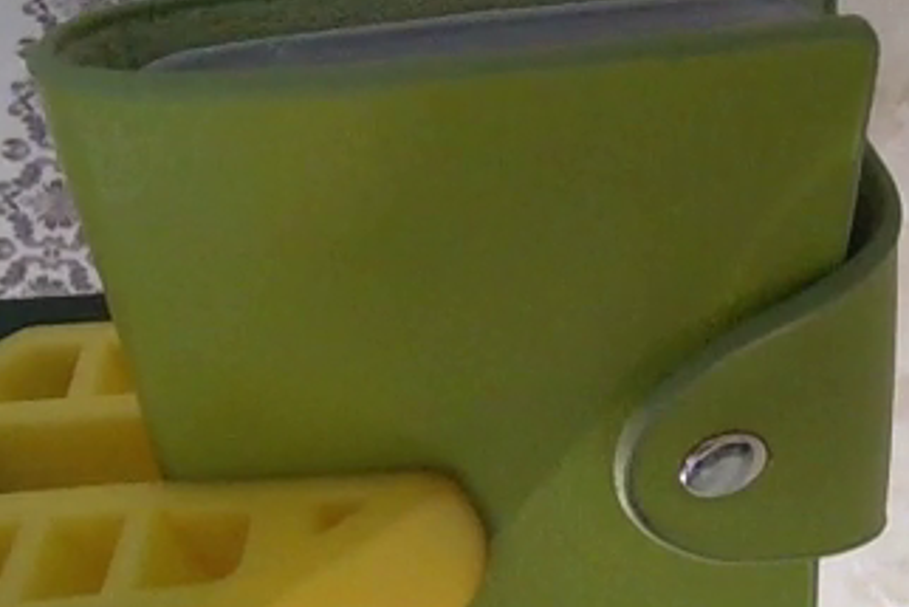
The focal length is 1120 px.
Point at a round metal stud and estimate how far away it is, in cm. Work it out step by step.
Pixel: (724, 464)
Endpoints: (678, 478), (765, 456)
Span in pixels = sqrt((765 - 678)^2 + (478 - 456)^2) = 90 px
Real span ≈ 1.0 cm
Distance from the camera = focal length * real span / span in pixels = 1120 * 1.0 / 90 = 12.4 cm
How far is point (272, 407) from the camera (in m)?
0.12
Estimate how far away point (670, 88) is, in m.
0.10
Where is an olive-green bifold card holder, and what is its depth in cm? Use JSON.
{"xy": [453, 323], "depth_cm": 11.1}
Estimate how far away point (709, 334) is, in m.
0.12
